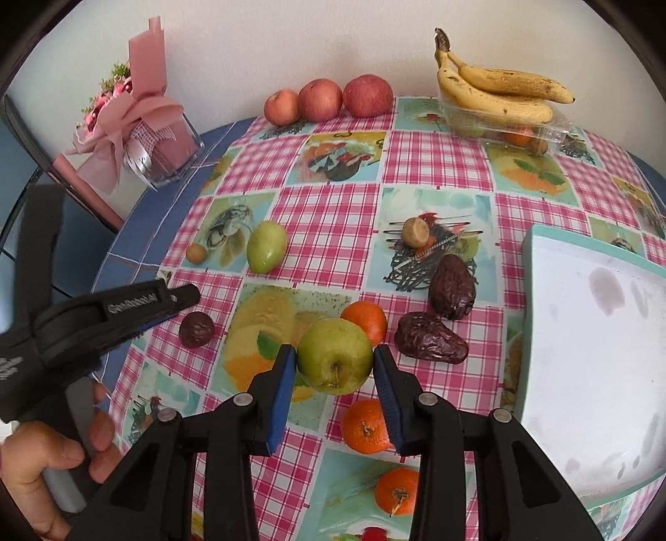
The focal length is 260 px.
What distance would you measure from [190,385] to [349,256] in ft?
0.674

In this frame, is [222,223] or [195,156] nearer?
[222,223]

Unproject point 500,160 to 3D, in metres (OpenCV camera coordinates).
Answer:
(0.201, -0.149, 0.228)

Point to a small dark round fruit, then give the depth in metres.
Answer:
(197, 330), 0.210 metres

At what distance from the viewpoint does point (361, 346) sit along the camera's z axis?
0.113 meters

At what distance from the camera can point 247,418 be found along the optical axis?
70mm

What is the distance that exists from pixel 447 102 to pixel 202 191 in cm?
38.4

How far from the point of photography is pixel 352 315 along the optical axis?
0.178 meters

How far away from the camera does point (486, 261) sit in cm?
19.3

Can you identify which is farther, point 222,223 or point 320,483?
point 222,223

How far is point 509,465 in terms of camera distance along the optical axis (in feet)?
0.141

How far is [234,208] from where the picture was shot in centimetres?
31.3

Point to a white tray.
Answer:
[591, 358]

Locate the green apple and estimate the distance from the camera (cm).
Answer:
(335, 361), 11.0 cm

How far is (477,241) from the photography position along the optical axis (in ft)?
0.665

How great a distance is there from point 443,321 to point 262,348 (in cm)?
15.4

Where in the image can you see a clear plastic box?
(554, 133)

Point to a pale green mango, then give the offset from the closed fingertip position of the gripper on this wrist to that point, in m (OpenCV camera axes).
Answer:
(267,246), offset (-0.060, -0.072, 0.095)

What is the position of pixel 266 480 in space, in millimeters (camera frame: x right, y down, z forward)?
(-54, 158, 159)

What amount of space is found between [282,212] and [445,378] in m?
0.237

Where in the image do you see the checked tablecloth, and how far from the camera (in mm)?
[441,175], 239 mm

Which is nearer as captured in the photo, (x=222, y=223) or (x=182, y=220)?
(x=222, y=223)

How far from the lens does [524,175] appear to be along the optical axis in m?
0.210
